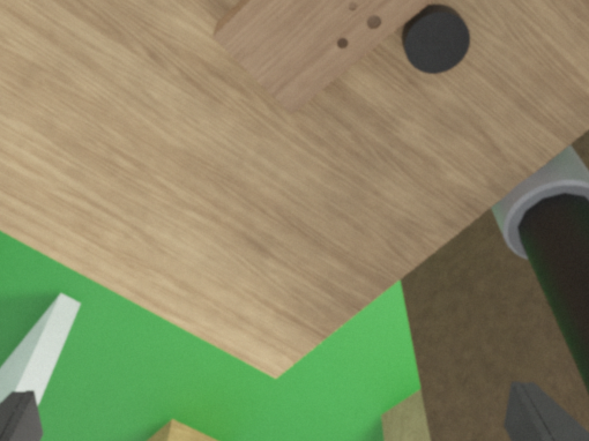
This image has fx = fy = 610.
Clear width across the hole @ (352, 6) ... 6 mm
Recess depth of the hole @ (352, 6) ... 3 mm
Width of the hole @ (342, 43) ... 8 mm
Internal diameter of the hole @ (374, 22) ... 10 mm
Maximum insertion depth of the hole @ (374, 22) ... 4 mm
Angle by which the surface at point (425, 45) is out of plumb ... 90 deg
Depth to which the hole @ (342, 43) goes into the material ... 6 mm
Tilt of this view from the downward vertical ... 37 deg
